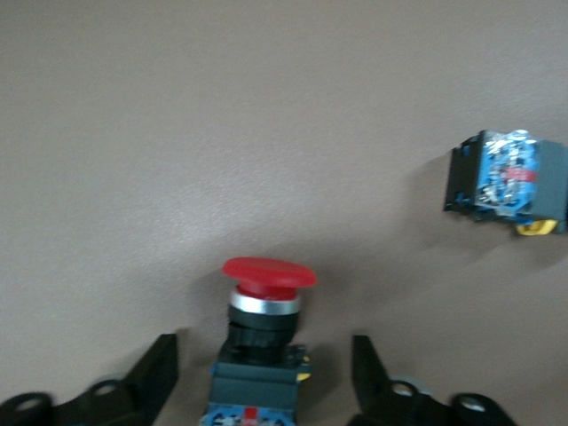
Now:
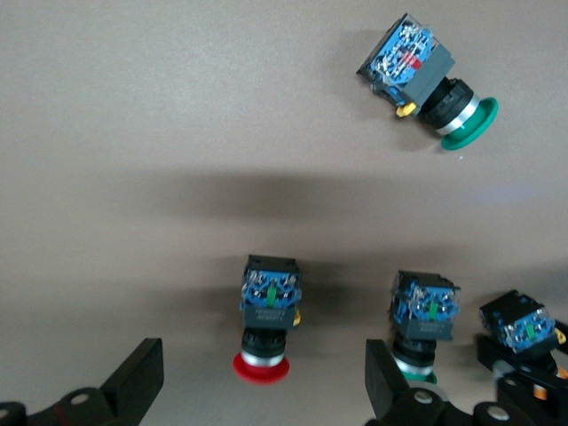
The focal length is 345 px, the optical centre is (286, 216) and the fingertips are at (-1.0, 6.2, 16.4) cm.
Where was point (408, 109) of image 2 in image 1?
[546, 228]
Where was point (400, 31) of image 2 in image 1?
[487, 151]
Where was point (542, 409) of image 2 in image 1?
out of view
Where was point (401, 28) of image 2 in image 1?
[486, 148]
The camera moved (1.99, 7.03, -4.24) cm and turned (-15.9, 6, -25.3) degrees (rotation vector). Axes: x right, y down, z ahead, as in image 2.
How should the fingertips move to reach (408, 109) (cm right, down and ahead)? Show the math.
In image 1: (546, 228)
Lens distortion: small
With the camera's turn undone = (546, 228) rotated by (15.9, -6, 25.3) degrees = (484, 232)
Shift in y = 232 − 109 = 123 px
Pixels from centre = 232 − 216 = 16 px
Depth = (focal length × move down − pixels from centre × move ahead) ÷ shift = (345 × 7.03 − 16 × (-4.24)) ÷ 123 = (2425.35 − (-67.84)) ÷ 123 = 2493.19 ÷ 123 = 20.3 cm
Right of the camera = (x − centre x) × depth ÷ focal length = (408 − 286) × 20.3 ÷ 345 = 7.2 cm
Down from the camera = (y − centre y) × depth ÷ focal length = (109 − 216) × 20.3 ÷ 345 = -6.3 cm
From the fingertips = (right, down, depth) − fingertips = (7.2, -6.3, 20.3) − (-1.0, 6.2, 16.4) = (8.2, -12.5, 3.9) cm
Would closing now pinch that exact spot? no
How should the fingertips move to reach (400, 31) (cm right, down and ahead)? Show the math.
In image 1: (487, 151)
Lens distortion: small
With the camera's turn undone = (487, 151) rotated by (15.9, -6, 25.3) degrees = (480, 143)
Shift in y = 143 − 31 = 112 px
Pixels from centre = 143 − 216 = -73 px
Depth = (focal length × move down − pixels from centre × move ahead) ÷ shift = (345 × 7.03 − (-73) × (-4.24)) ÷ 112 = (2425.35 − 309.52) ÷ 112 = 2115.83 ÷ 112 = 18.9 cm
Right of the camera ≈ 6.3 cm
Down from the camera ≈ -10.3 cm
From the fingertips = (right, down, depth) − fingertips = (6.3, -10.3, 18.9) − (-1.0, 6.2, 16.4) = (7.3, -16.5, 2.5) cm
Would closing now pinch that exact spot? no
